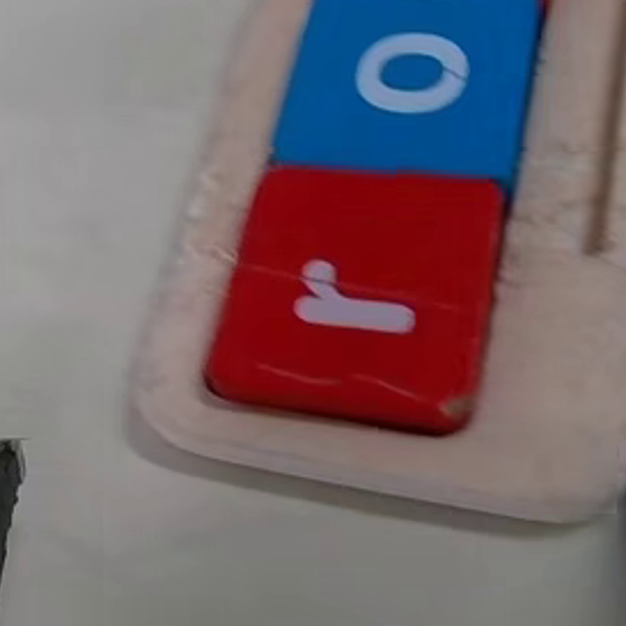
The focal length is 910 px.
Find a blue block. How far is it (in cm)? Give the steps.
Location: (411, 81)
Endpoints: (295, 65), (530, 90)
Apparent size = √((530 - 295)² + (90 - 65)²) = 236 px
Actual size ≈ 3.0 cm
Distance = focal length × actual size / apparent size = 910 × 3.0 / 236 = 11.6 cm
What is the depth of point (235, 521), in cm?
10.7
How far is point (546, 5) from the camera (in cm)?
11.9
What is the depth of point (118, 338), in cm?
12.0
